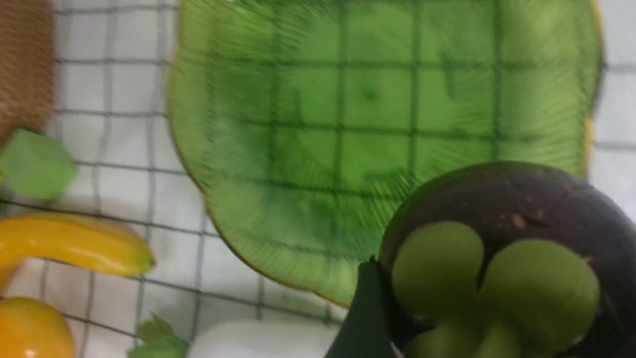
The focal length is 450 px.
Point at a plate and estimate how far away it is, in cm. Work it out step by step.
Location: (343, 97)
Endpoints: (179, 153), (588, 153)
Size in the image = 588 − 179 = 409 px
Real size ≈ 25.2 cm
Depth = focal length × real size / size in the image = 450 × 25.2 / 409 = 27.7 cm
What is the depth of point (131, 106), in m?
0.360
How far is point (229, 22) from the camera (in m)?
0.316
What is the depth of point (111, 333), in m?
0.349
